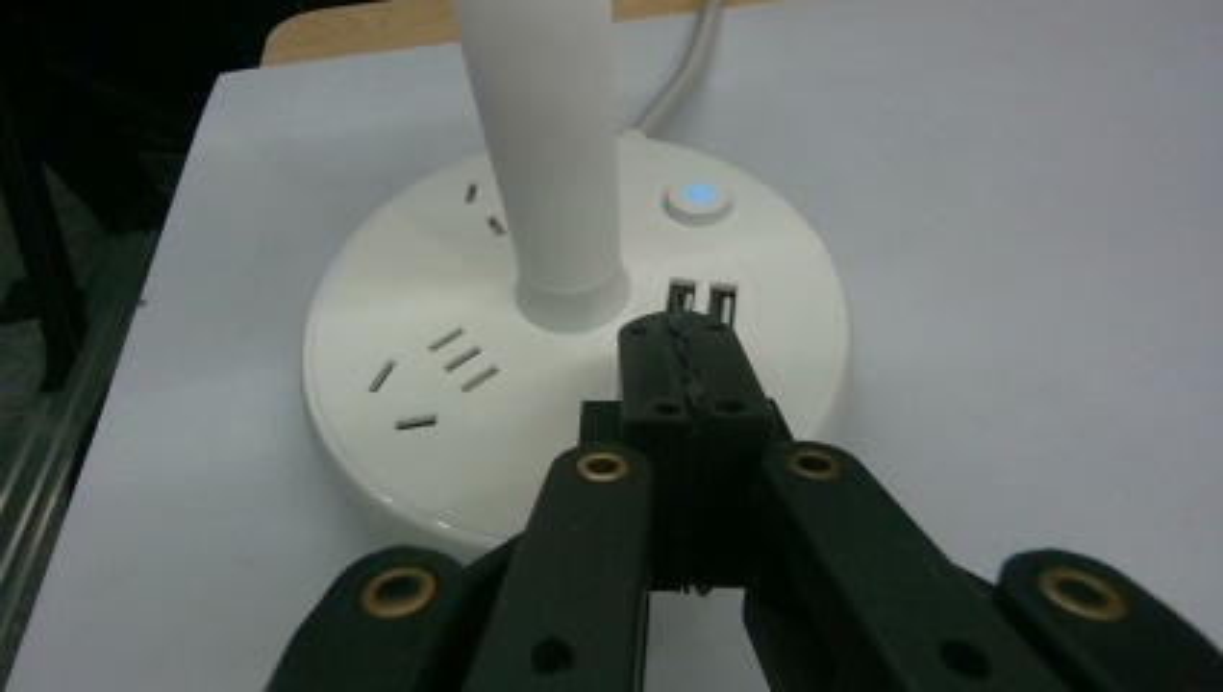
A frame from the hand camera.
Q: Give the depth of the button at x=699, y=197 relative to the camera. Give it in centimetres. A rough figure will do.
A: 15 cm
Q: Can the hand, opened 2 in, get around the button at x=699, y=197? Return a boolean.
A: true
